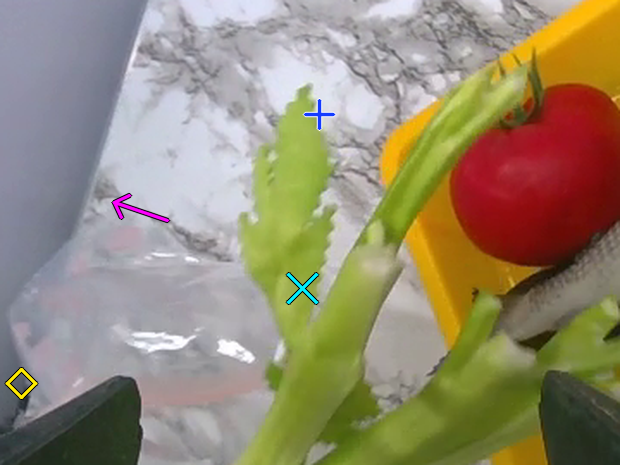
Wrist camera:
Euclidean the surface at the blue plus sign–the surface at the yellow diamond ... 42.6 centimetres
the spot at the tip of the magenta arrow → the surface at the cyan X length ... 42.6 centimetres
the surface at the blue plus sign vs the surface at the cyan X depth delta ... 26.5 centimetres
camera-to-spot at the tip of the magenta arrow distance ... 57.3 centimetres
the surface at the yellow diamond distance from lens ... 66.8 centimetres
